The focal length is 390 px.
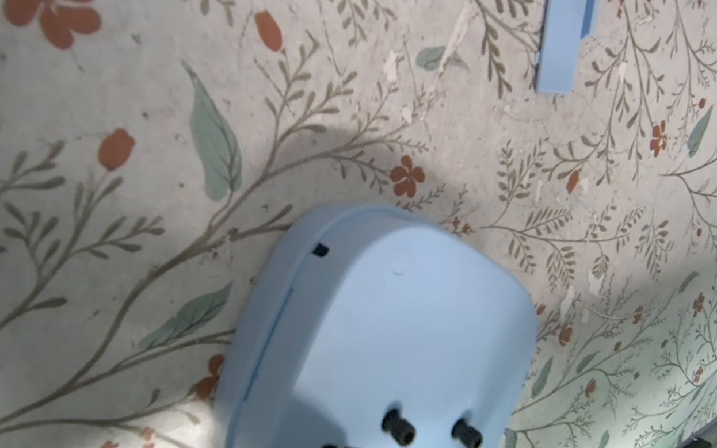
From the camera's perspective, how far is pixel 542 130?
0.174 meters

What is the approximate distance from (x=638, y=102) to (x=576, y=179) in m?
0.056

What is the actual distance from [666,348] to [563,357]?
13.5cm

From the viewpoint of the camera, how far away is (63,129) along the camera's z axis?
8.3 cm

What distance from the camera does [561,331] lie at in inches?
8.28

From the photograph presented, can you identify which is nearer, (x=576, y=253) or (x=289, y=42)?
(x=289, y=42)

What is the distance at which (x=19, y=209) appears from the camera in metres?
0.080

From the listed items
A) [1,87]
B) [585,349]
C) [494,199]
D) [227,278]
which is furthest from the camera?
[585,349]

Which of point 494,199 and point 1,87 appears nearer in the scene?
point 1,87

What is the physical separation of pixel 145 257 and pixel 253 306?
0.102 feet

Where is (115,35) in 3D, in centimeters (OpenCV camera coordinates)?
(-5.4, -3.9, 8.6)

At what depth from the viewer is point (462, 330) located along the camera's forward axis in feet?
0.349

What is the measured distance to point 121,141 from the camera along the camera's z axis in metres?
0.089

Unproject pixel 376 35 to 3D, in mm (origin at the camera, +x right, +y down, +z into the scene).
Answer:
(5, -52, 123)

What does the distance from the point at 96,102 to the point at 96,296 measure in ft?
0.140

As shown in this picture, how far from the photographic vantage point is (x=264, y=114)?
10.7cm

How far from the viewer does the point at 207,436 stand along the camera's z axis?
0.109m

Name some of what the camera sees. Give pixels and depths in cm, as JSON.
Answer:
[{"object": "pale-blue rounded plastic alarm", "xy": [400, 338], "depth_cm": 9.4}]
